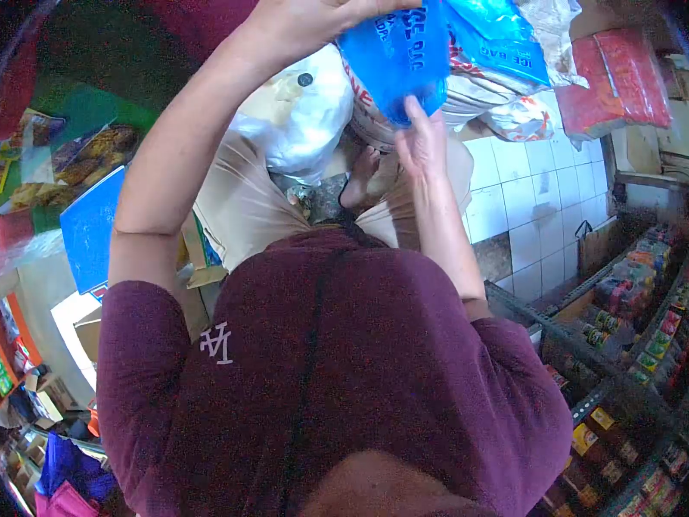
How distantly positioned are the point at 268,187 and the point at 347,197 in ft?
1.20

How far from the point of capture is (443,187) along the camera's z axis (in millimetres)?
325

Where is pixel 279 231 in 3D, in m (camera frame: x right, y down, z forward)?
(-0.116, -0.048, 0.458)

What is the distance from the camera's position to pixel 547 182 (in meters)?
0.92

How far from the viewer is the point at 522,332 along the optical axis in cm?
25.3

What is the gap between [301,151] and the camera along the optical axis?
509 millimetres

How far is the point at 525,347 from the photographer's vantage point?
0.793 feet

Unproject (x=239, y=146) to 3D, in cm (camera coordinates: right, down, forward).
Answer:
(-17.8, -19.1, 39.6)

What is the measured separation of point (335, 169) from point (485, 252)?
0.68 m

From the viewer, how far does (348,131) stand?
730 millimetres

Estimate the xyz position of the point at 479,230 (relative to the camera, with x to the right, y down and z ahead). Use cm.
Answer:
(52.9, -11.2, 94.2)

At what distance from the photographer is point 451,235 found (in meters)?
0.33

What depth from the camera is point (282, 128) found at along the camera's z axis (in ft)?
1.59

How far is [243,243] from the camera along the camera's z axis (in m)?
0.44

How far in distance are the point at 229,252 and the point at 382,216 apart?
28.4 centimetres
